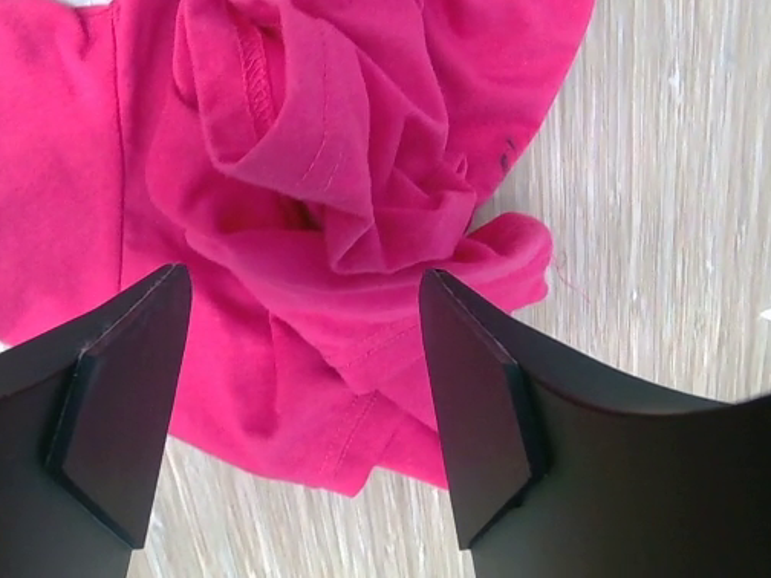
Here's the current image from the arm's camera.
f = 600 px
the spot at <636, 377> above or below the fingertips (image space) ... Below.
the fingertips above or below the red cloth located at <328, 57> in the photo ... Below.
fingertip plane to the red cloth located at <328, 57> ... 5.1 cm.
